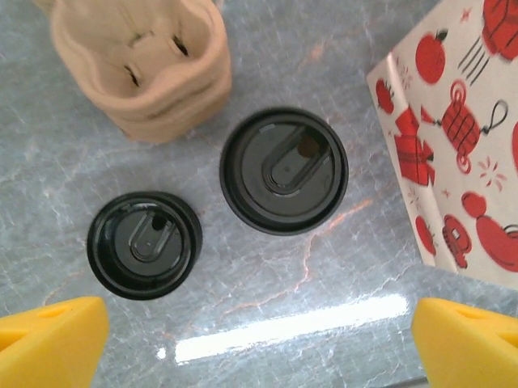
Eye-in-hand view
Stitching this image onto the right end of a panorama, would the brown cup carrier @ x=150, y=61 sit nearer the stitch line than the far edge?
Yes
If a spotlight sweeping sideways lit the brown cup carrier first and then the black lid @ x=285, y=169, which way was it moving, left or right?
Right
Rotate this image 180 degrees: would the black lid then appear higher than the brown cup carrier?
Yes
